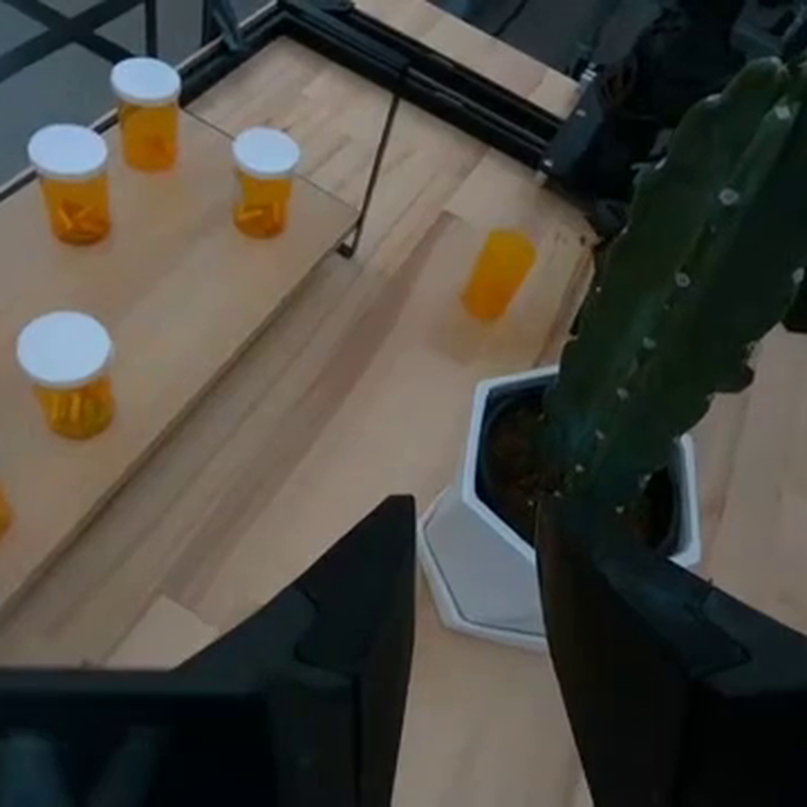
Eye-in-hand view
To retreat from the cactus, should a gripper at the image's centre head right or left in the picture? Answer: Left
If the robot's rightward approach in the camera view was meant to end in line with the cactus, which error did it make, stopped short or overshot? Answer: Stopped short
